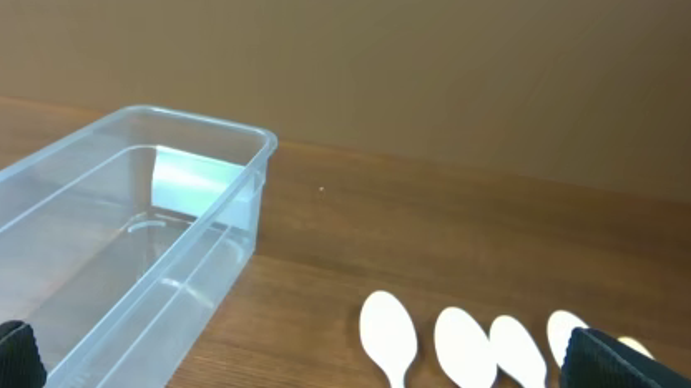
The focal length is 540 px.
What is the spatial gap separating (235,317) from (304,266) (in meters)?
0.078

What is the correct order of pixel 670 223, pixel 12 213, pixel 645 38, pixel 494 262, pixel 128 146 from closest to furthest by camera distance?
pixel 12 213 → pixel 128 146 → pixel 494 262 → pixel 645 38 → pixel 670 223

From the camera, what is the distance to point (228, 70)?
60.2 cm

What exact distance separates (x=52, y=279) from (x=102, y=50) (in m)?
0.339

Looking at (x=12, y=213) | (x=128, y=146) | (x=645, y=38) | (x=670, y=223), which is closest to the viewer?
(x=12, y=213)

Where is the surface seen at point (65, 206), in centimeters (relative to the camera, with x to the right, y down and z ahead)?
(-20.3, 0.9, 37.7)

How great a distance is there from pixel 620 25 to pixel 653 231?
0.675 feet

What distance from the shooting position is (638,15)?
0.531 metres

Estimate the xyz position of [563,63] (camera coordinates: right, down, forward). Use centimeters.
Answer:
(22.2, -13.4, 56.1)

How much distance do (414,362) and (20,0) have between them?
585mm

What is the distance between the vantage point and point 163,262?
25.9 cm

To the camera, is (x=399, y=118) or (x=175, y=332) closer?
(x=175, y=332)

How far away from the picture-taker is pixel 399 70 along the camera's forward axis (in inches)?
22.88

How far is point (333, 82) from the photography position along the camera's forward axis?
1.954ft

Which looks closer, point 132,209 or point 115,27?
point 132,209

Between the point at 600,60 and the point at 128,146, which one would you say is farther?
the point at 600,60

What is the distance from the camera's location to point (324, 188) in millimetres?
545

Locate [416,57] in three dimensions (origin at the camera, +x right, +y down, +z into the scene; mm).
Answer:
(74, -146, 572)

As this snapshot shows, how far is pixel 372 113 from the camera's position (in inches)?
23.99

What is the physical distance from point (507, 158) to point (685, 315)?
235mm

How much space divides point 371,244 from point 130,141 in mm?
218

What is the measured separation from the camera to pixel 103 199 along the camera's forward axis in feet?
1.347

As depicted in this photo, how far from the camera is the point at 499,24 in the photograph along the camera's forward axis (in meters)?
0.547
